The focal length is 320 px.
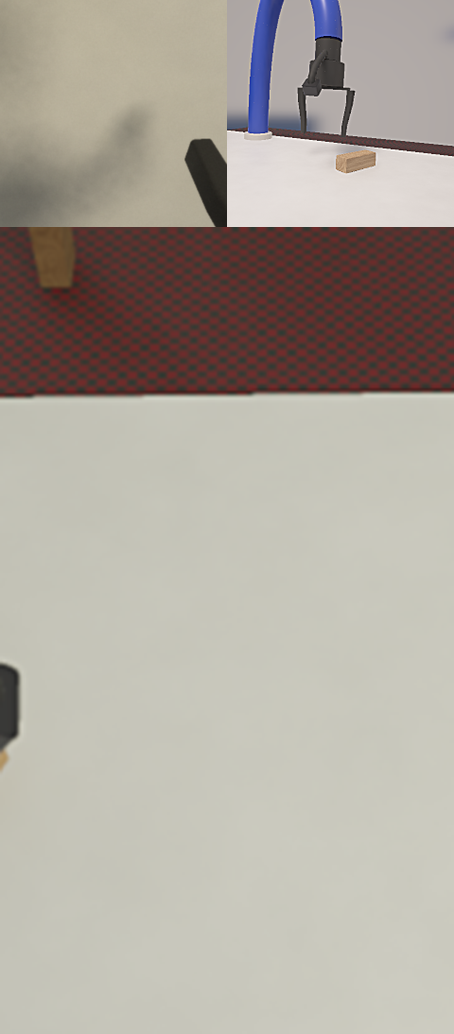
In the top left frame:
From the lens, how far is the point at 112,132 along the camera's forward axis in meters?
0.212

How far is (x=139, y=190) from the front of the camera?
258mm

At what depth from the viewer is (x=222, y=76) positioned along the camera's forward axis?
0.198 m

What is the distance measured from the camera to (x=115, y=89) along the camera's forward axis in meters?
0.190

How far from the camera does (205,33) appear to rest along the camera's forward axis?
17.7cm

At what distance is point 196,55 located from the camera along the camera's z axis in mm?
185

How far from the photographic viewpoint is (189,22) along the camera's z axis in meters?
0.171
